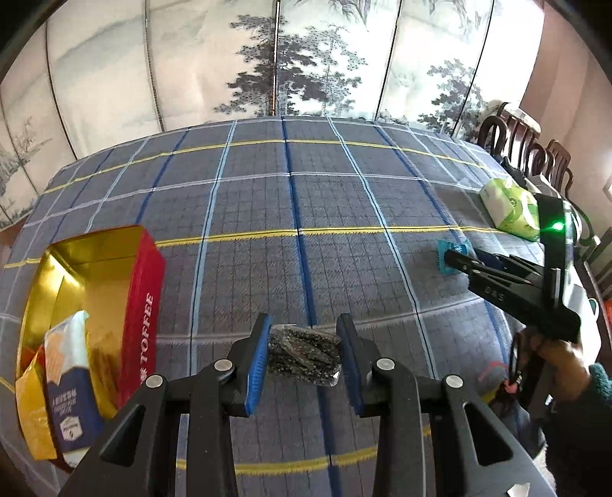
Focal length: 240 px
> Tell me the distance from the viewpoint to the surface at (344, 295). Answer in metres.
around 0.211m
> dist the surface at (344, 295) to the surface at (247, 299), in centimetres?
around 8.7cm
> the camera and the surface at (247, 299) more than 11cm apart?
yes
